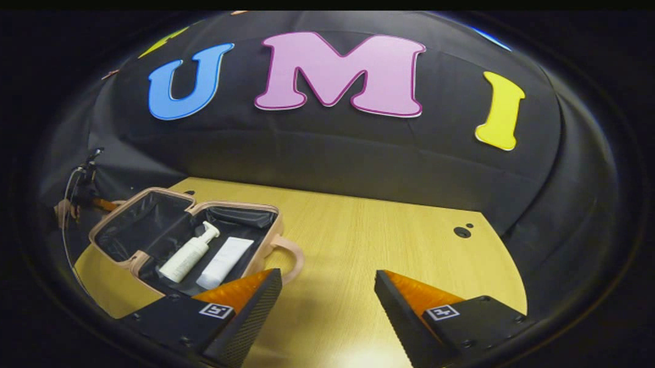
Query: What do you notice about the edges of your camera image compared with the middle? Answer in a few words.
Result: Dark and curved, like a fisheye view.
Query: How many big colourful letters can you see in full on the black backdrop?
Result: There are three big letters in full view.
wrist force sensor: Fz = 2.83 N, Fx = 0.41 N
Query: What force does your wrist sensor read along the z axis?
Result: Your wrist sensor reads 2.83 N along the z axis.
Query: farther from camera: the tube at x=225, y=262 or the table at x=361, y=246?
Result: The table
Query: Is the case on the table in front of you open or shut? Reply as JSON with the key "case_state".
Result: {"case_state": "open"}
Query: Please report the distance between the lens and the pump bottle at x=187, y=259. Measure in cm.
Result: 22.3 centimetres
